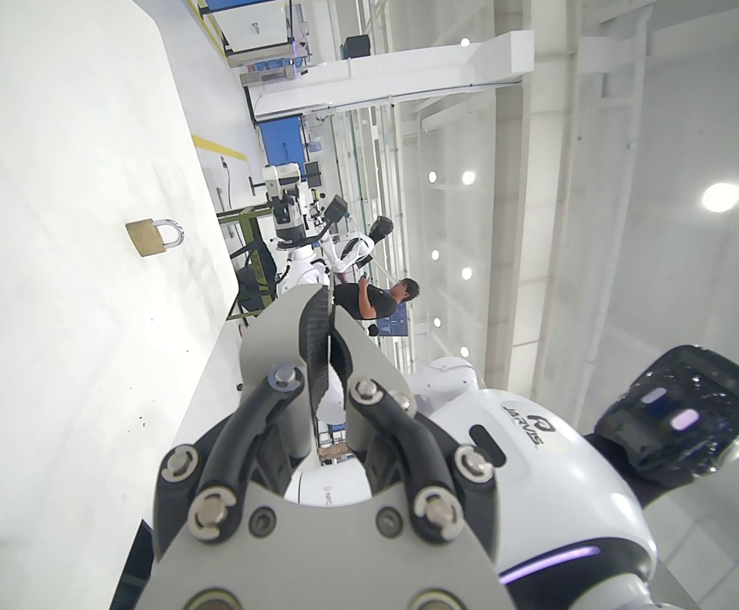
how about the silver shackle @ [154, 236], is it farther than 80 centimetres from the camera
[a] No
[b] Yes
a

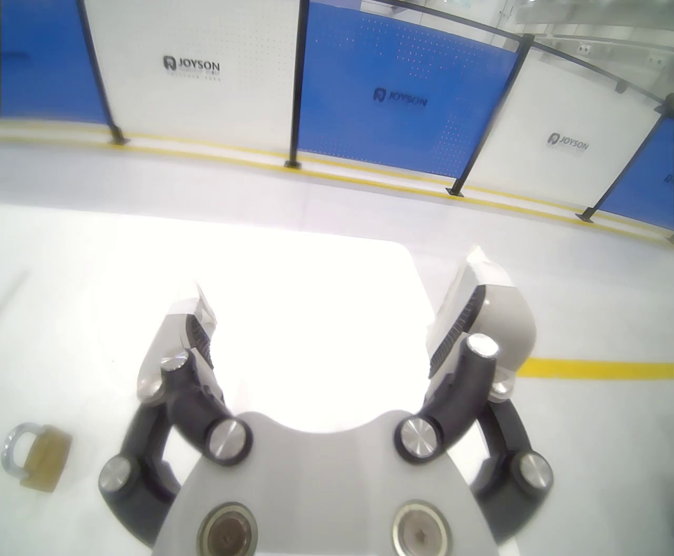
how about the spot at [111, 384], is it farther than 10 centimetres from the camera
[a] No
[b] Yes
b

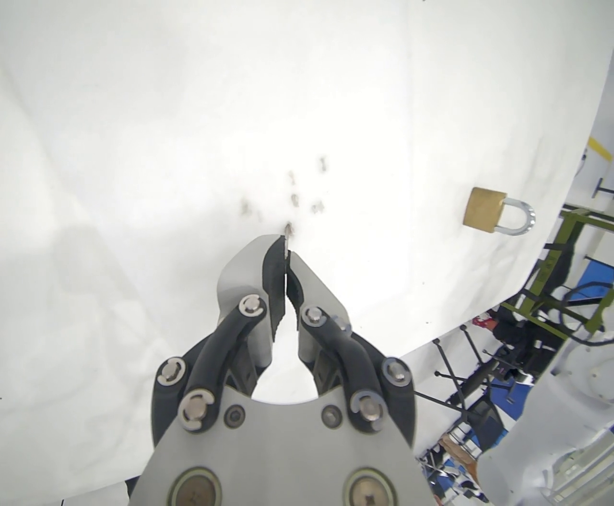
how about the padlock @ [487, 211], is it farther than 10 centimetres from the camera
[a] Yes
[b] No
a

